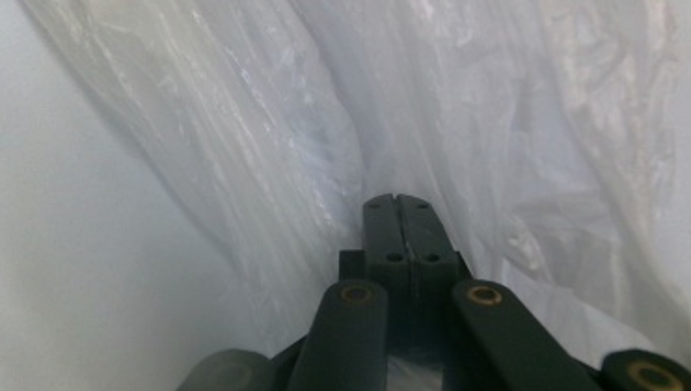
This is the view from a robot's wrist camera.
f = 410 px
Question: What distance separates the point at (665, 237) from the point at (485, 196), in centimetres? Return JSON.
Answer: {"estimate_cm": 6.1}

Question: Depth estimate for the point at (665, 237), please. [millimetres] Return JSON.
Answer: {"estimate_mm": 119}

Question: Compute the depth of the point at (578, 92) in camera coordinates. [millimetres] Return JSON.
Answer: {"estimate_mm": 113}

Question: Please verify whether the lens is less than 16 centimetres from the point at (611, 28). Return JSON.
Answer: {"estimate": true}

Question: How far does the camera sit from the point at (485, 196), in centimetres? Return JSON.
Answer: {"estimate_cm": 11.0}

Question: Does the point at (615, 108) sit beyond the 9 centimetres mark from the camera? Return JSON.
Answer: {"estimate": true}

